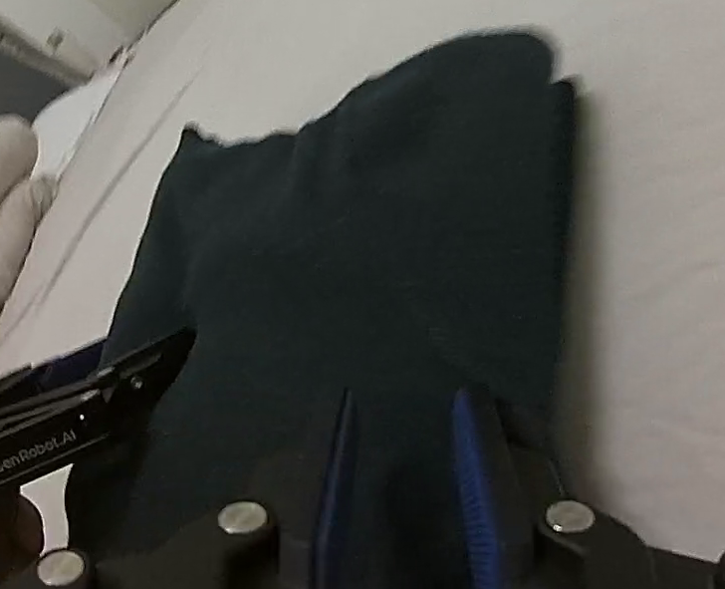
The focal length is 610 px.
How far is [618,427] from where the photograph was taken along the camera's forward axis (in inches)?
4.94

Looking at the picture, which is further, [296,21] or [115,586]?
[296,21]

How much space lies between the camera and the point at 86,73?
6.698 ft

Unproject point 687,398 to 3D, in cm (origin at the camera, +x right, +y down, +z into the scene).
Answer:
(6.9, 2.4, 11.6)

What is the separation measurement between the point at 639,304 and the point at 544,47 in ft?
0.348

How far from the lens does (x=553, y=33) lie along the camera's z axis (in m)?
0.215

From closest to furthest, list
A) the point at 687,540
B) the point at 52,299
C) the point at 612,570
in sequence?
the point at 612,570
the point at 687,540
the point at 52,299

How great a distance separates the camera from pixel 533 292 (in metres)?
0.147

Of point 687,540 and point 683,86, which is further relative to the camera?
point 683,86

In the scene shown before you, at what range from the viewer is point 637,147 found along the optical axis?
15.9cm

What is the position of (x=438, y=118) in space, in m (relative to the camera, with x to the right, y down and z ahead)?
(0.026, -0.059, 0.199)

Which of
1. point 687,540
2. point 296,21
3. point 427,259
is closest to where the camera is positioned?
point 687,540

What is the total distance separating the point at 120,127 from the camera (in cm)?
91.3

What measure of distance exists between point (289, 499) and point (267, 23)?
56.6 cm

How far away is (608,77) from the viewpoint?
181 millimetres

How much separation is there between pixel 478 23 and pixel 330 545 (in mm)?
250

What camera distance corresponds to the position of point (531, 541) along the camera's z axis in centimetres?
7.3

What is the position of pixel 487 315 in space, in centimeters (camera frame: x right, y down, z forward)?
(3.1, 0.5, 15.0)

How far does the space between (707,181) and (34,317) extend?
736 millimetres

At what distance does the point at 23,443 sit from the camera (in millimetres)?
185

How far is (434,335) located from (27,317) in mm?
715

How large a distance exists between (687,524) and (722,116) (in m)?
0.108
